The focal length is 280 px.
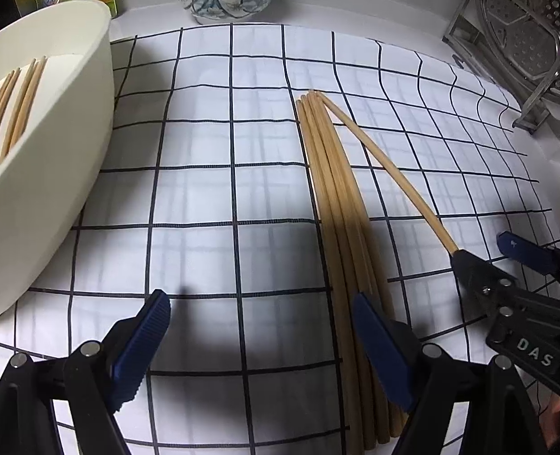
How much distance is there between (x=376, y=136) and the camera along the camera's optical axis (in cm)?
19.5

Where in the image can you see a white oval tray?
(36,211)

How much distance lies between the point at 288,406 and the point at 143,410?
71mm

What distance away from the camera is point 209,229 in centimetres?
14.5

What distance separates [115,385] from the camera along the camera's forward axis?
0.059m

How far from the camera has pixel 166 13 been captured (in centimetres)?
25.4

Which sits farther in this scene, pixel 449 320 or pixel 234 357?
pixel 449 320

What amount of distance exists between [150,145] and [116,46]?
0.141 m

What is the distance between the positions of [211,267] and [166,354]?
5.0cm

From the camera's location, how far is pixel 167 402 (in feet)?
0.341

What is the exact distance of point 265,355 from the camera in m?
0.123

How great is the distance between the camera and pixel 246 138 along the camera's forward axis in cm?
17.3

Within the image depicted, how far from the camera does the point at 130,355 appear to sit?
71mm

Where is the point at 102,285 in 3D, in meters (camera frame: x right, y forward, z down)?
(-0.093, 0.121, 0.032)

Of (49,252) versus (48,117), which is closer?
(48,117)

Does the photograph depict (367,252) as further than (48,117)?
Yes

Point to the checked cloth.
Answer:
[216, 188]

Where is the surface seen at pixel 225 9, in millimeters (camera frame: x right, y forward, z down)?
(-49, 205, -213)

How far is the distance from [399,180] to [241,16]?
0.743 ft

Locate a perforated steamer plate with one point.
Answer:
(546, 31)
